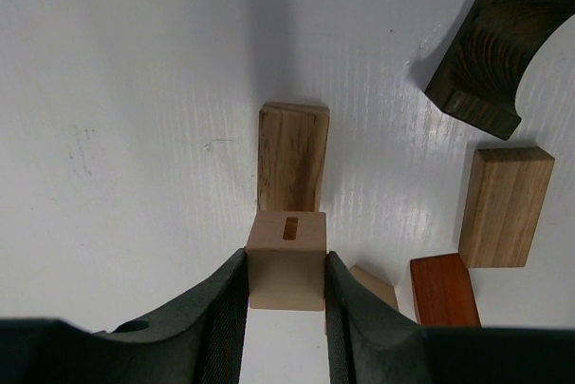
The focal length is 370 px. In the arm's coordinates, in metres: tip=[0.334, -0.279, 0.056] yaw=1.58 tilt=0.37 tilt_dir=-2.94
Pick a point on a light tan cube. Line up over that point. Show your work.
Light tan cube: at (286, 248)
Spot straight below the gripper: (287, 257)
Gap right in the picture ≈ 0.001 m
Gap up in the picture ≈ 0.012 m
Picture right, in the arm's axes = (cos(yaw), sin(yaw)) = (cos(1.58), sin(1.58)) = (-0.009, 1.000)
Picture up, in the arm's axes = (-sin(yaw), cos(yaw)) = (-1.000, -0.009)
Move = gap right * picture right + gap up * picture up = 0.001 * (-0.009, 1.000) + 0.012 * (-1.000, -0.009) = (-0.012, 0.001) m
New position = tip + move = (0.334, -0.279) + (-0.012, 0.001) = (0.322, -0.278) m
Distance to move = sqrt((-0.012)^2 + 0.001^2) = 0.012 m
Already lined up (within 0.02 m)? 0.012 < 0.02, so yes
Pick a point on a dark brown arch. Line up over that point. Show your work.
Dark brown arch: at (513, 16)
Spot straight below the gripper: (287, 257)
Gap right in the picture ≈ 0.078 m
Gap up in the picture ≈ 0.085 m
Picture right, in the arm's axes = (cos(yaw), sin(yaw)) = (cos(1.58), sin(1.58)) = (-0.009, 1.000)
Picture up, in the arm's axes = (-sin(yaw), cos(yaw)) = (-1.000, -0.009)
Move = gap right * picture right + gap up * picture up = 0.078 * (-0.009, 1.000) + 0.085 * (-1.000, -0.009) = (-0.086, 0.077) m
New position = tip + move = (0.334, -0.279) + (-0.086, 0.077) = (0.248, -0.202) m
Distance to move = sqrt((-0.086)^2 + 0.077^2) = 0.115 m
Already lined up (within 0.02 m)? 0.115 >= 0.02, so no
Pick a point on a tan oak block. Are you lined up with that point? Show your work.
Tan oak block: at (509, 178)
Spot straight below the gripper: (287, 257)
Gap right in the picture ≈ 0.094 m
Gap up in the picture ≈ 0.022 m
Picture right, in the arm's axes = (cos(yaw), sin(yaw)) = (cos(1.58), sin(1.58)) = (-0.009, 1.000)
Picture up, in the arm's axes = (-sin(yaw), cos(yaw)) = (-1.000, -0.009)
Move = gap right * picture right + gap up * picture up = 0.094 * (-0.009, 1.000) + 0.022 * (-1.000, -0.009) = (-0.023, 0.094) m
New position = tip + move = (0.334, -0.279) + (-0.023, 0.094) = (0.311, -0.185) m
Distance to move = sqrt((-0.023)^2 + 0.094^2) = 0.097 m
Lined up (within 0.02 m)? 0.097 >= 0.02, so no
